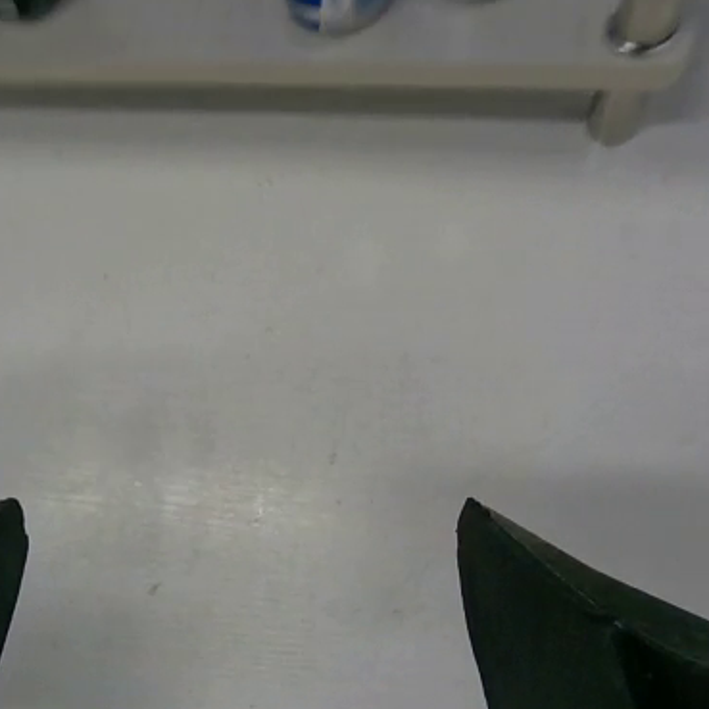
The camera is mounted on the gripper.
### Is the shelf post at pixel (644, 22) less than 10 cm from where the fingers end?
no

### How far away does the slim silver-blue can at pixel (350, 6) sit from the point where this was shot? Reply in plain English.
The photo places the slim silver-blue can at pixel (350, 6) at a depth of 34.5 cm.

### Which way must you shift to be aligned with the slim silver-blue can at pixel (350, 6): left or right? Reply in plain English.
To line up with the slim silver-blue can at pixel (350, 6), the gripper must shift right.

